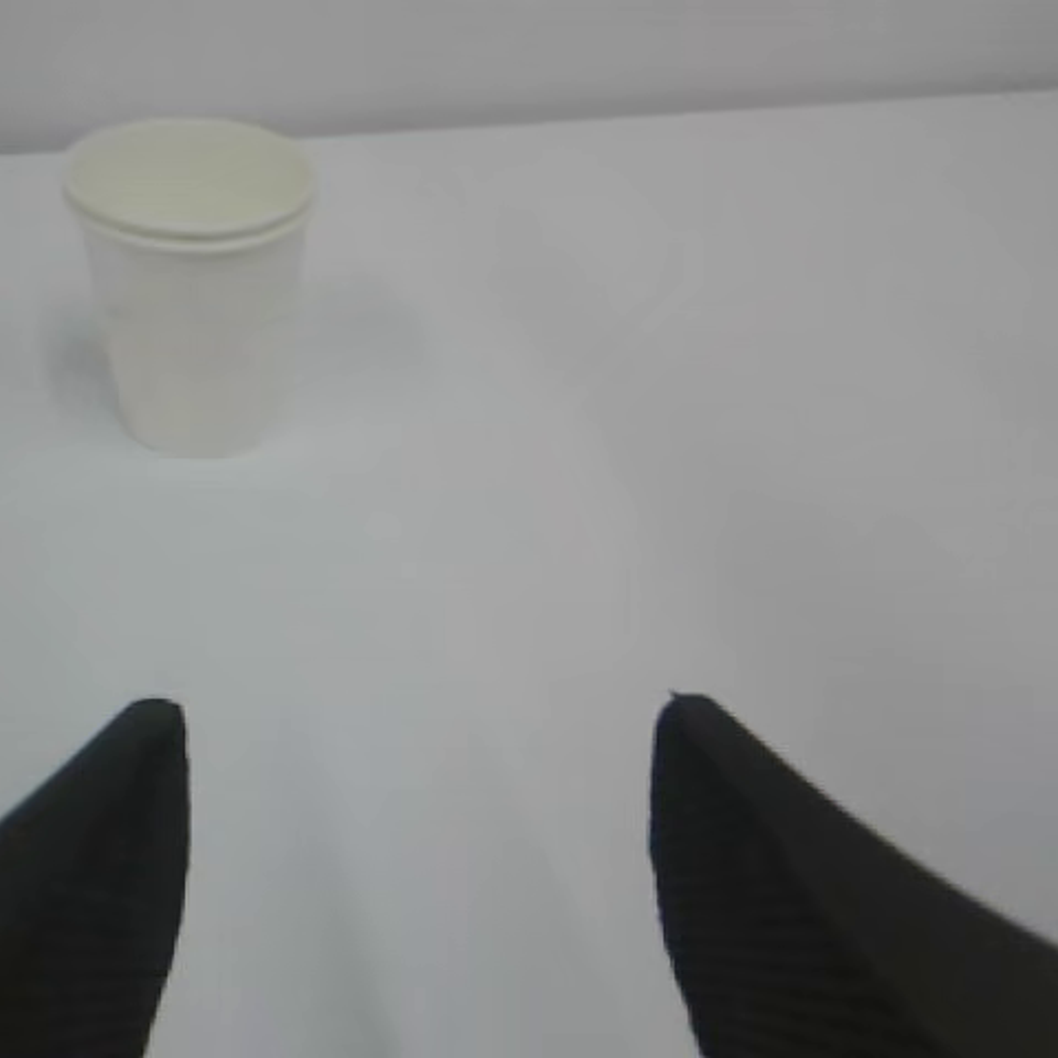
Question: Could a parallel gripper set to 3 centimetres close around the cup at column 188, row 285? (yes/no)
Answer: No

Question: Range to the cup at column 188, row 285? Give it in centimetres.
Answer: 29.2 centimetres

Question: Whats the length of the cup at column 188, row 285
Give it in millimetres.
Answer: 101 millimetres

